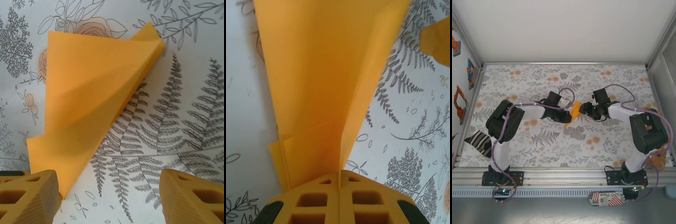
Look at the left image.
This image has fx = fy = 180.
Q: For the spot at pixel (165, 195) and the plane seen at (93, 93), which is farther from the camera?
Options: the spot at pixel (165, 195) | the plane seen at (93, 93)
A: the plane seen at (93, 93)
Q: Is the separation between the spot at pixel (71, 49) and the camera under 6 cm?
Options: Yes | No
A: No
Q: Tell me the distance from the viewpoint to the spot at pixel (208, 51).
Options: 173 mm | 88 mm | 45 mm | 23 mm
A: 88 mm
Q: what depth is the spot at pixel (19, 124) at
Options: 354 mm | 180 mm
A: 180 mm
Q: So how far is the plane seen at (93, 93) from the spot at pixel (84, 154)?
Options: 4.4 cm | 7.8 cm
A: 4.4 cm
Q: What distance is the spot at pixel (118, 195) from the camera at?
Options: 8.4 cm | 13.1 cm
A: 13.1 cm
